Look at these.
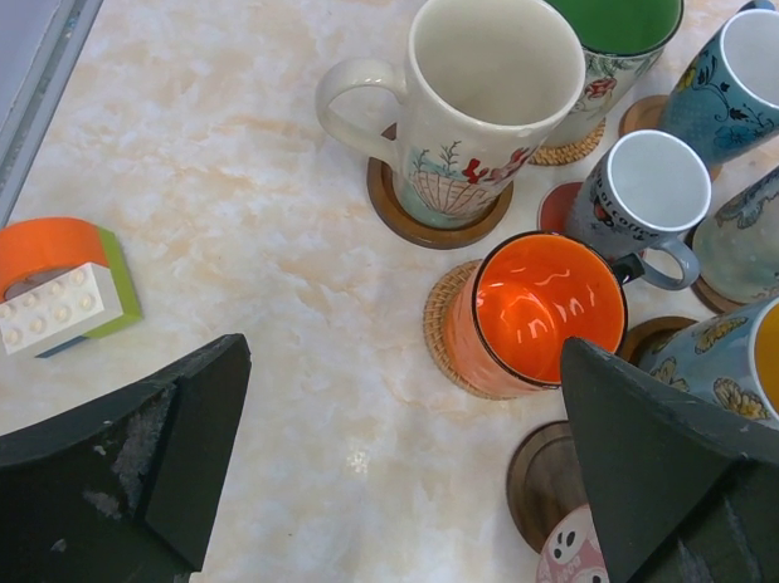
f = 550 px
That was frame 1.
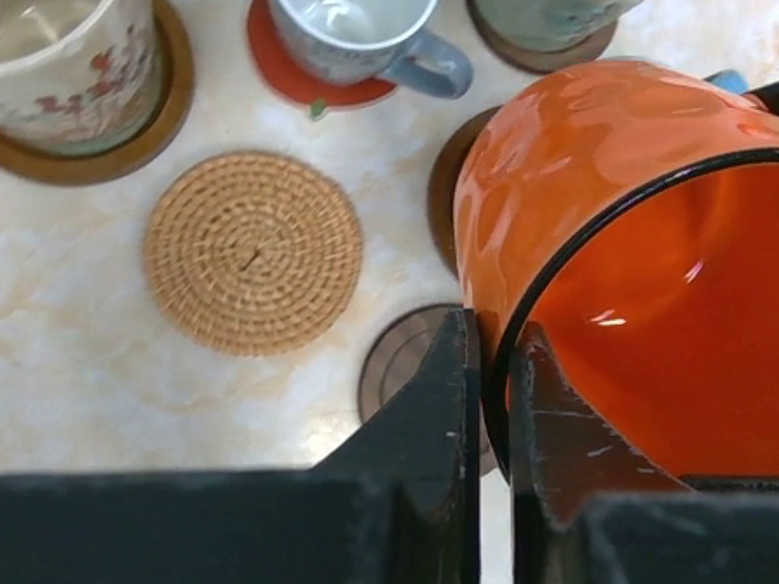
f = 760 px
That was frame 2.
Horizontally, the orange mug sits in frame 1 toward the right.
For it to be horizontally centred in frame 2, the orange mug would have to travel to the left.
